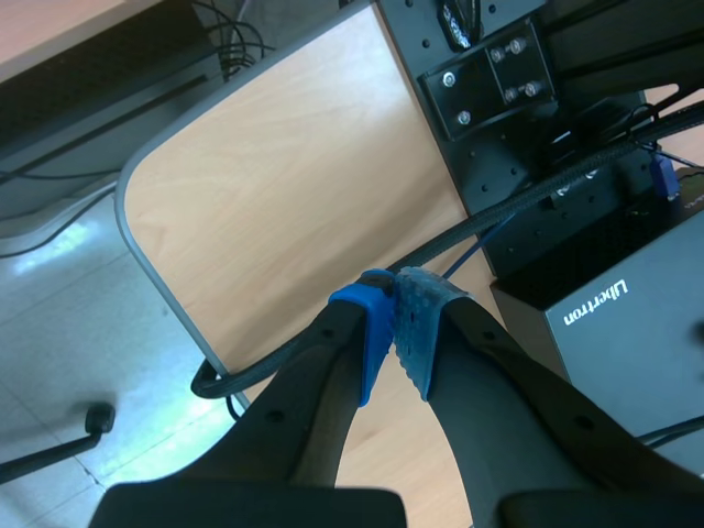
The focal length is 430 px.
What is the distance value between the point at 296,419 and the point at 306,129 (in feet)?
0.921

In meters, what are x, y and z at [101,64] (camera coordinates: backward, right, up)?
(-0.422, -0.250, 0.205)

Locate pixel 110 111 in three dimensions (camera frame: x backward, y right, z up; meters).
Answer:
(-0.458, -0.262, 0.172)

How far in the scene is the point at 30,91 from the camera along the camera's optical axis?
412 mm

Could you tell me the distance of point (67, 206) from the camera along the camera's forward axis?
3.019ft

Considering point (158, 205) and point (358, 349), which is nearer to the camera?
point (358, 349)

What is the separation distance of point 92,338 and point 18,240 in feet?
0.854

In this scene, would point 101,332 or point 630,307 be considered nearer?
point 630,307

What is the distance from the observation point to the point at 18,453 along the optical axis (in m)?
1.009

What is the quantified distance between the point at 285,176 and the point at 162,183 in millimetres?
86

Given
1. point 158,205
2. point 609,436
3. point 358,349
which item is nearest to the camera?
point 609,436

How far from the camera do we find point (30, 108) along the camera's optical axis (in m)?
0.415

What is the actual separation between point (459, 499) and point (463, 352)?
409 mm

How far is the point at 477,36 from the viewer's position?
311 millimetres

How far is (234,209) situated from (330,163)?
79 mm

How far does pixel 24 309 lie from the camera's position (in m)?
0.949

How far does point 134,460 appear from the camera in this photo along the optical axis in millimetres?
1072

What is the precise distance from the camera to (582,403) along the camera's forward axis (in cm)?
7.0

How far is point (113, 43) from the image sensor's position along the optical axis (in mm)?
419

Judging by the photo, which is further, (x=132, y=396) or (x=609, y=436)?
(x=132, y=396)

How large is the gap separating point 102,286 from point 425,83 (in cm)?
92.2

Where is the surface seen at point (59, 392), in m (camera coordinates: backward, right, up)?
(-1.001, -0.691, -0.280)

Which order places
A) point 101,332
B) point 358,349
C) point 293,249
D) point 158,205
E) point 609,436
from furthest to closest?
point 101,332 > point 293,249 > point 158,205 > point 358,349 > point 609,436
